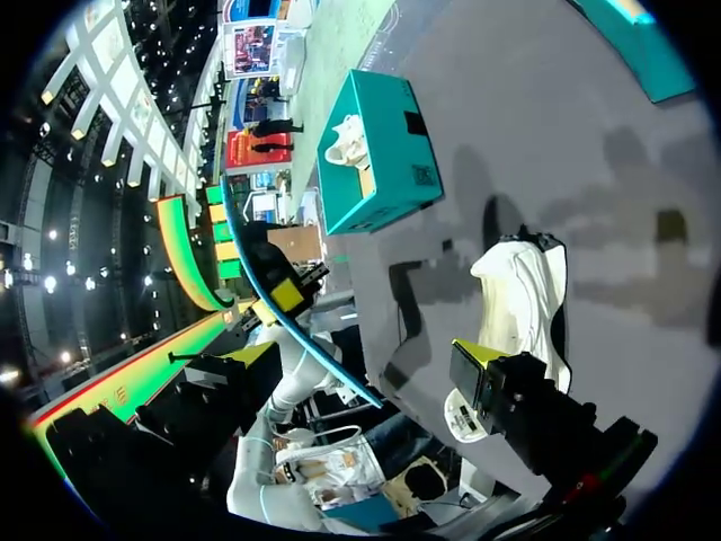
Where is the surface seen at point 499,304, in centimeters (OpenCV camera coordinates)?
(16.0, 5.5, 24.9)

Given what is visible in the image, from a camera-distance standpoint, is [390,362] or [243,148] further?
[243,148]

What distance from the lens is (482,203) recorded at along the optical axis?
0.336 meters

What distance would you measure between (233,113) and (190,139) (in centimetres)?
179.9

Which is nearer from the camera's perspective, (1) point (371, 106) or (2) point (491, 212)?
(2) point (491, 212)

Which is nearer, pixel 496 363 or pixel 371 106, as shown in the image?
pixel 496 363

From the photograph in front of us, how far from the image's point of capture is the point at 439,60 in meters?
0.326

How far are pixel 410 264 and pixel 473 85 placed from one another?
41.4 centimetres

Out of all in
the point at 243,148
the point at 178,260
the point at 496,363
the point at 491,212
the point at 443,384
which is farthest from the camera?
the point at 243,148

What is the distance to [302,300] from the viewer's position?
23.0 centimetres

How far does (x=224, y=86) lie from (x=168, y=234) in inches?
218.43

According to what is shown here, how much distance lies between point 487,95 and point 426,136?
165 millimetres

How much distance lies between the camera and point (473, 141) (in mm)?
323

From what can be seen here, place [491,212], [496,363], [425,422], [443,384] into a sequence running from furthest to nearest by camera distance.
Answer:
[425,422]
[443,384]
[491,212]
[496,363]

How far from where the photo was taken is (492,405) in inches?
2.58

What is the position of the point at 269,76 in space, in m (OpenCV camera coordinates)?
(-2.796, -5.345, 5.038)

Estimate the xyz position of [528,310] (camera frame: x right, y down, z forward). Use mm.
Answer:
(165, 52, 196)

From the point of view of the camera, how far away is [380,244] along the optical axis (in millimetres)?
703

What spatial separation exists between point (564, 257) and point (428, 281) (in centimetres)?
31.1

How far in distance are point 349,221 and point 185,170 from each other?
8336mm

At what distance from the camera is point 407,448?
1102mm

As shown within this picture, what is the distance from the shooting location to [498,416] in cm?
6.0

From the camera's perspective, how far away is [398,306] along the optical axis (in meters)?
0.649
